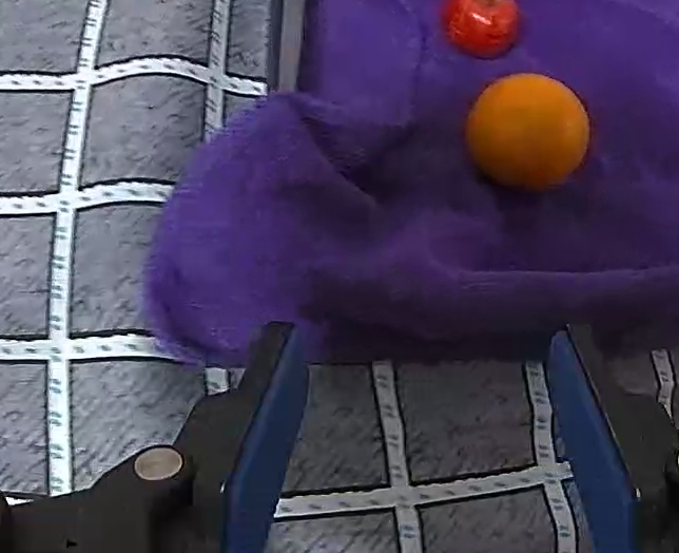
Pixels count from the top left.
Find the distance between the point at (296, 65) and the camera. That's 17.3 cm.
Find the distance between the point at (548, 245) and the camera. That's 17.6 cm.
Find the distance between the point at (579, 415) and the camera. That's 9.6 cm.
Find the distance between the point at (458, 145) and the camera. That's 18.2 cm.
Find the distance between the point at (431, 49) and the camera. That's 19.3 cm.
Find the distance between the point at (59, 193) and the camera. That's 16.1 cm.
